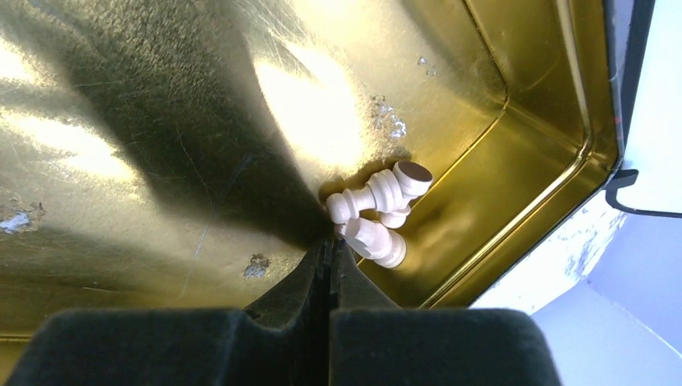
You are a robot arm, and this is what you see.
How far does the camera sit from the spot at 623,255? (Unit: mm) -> Maybe 424 millimeters.
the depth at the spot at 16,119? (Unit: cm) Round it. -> The depth is 8 centimeters.
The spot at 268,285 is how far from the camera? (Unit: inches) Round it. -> About 6 inches from the camera.
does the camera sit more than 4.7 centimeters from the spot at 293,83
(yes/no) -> yes
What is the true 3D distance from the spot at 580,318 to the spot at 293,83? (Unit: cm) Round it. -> My estimate is 54 centimeters.
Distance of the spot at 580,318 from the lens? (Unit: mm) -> Maybe 470 millimeters.
